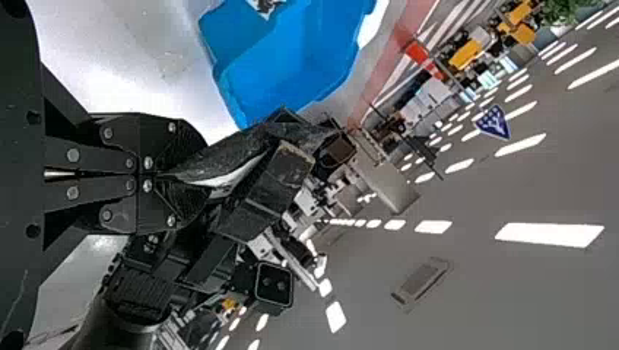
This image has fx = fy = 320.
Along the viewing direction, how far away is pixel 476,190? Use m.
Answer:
It's 5.394m away.
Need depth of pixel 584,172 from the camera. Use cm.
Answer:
That's 353.2cm.
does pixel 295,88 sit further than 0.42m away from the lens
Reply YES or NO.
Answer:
YES.
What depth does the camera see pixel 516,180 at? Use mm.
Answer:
I'd estimate 4643mm.
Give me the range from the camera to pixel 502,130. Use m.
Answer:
4.343m or so.
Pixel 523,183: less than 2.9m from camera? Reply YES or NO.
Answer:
NO.
